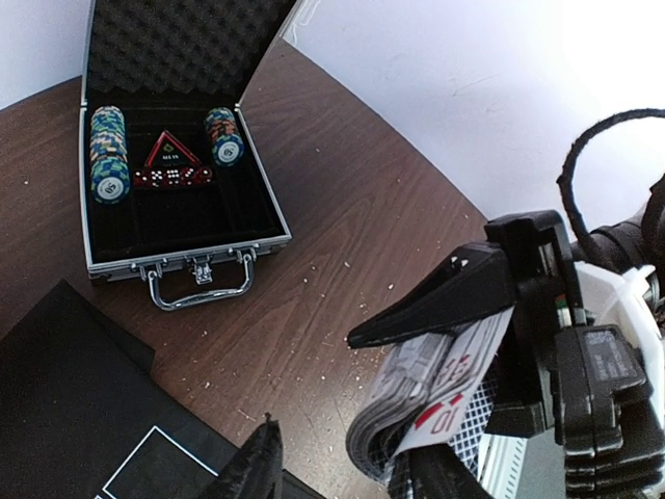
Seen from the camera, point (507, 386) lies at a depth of 13.7 cm.
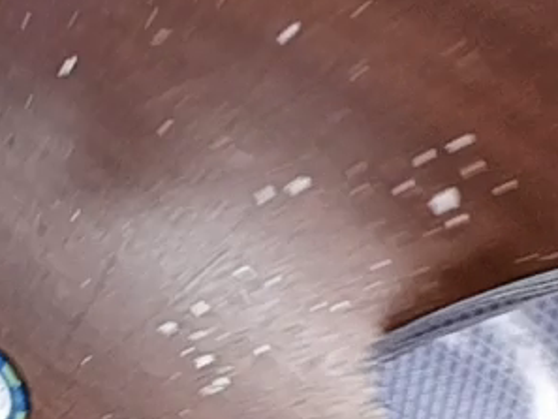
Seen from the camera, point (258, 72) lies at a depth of 17.3 cm.
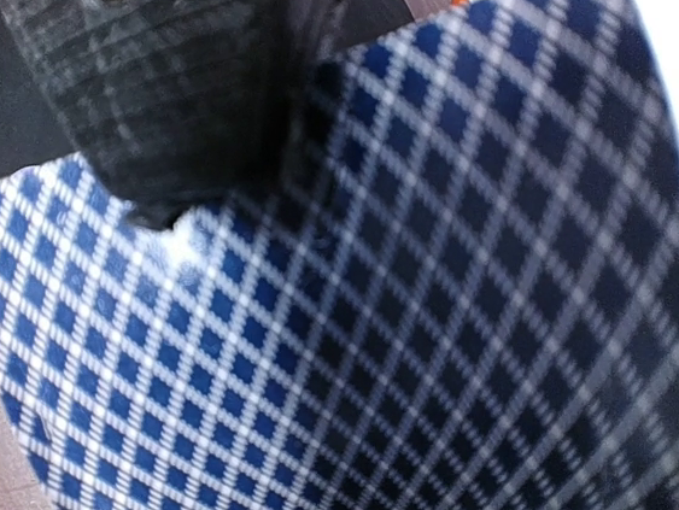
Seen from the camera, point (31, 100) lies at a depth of 18.7 cm.
